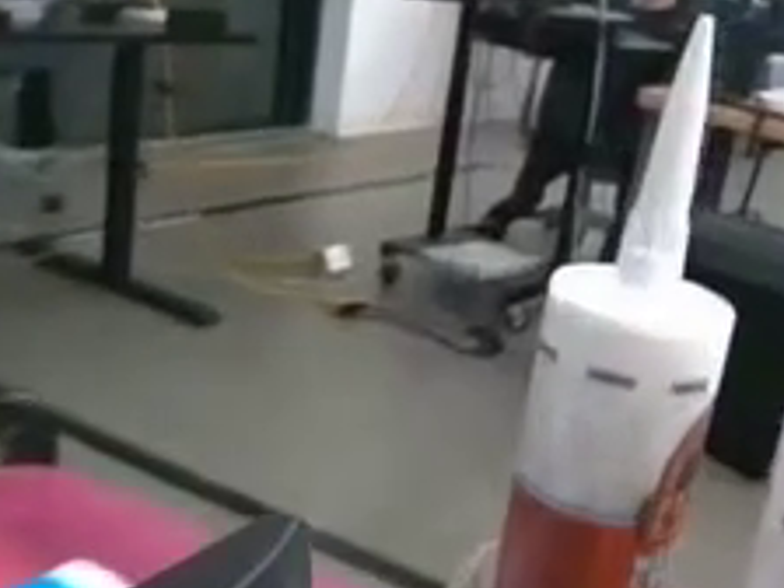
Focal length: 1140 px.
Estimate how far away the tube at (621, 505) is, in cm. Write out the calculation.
True size ≈ 4.6 cm
Edge pixels: (515, 479), (682, 520)
Apparent size = √((682 - 515)² + (520 - 479)²) = 172 px
Distance = focal length × true size / apparent size = 1140 × 4.6 / 172 = 30.5 cm
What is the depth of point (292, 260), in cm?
377.3
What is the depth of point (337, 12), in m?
5.03
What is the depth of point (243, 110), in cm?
493.5
